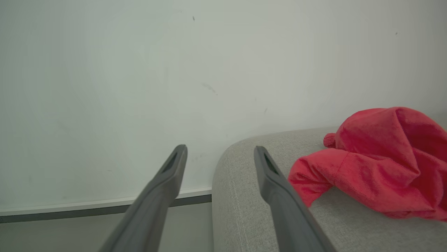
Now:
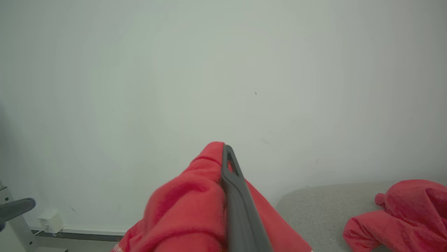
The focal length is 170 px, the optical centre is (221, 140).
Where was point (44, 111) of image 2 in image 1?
out of view
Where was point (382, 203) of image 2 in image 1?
[332, 144]
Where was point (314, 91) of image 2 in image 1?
[266, 20]
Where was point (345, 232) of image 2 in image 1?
[291, 177]
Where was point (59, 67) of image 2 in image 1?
out of view
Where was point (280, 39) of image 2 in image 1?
out of view
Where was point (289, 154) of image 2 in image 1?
[236, 101]
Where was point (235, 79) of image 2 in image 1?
out of view
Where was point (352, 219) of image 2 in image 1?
[300, 160]
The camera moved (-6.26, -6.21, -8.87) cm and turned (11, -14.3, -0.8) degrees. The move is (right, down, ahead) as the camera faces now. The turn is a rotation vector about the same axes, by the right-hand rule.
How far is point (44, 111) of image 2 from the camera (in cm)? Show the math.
Match in image 1: out of view, so can't triangulate
Depth ≈ 64.2 cm
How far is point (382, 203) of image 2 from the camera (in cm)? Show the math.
Match in image 1: (332, 144)
Lens distortion: too large to triangulate
Depth ≈ 30.2 cm
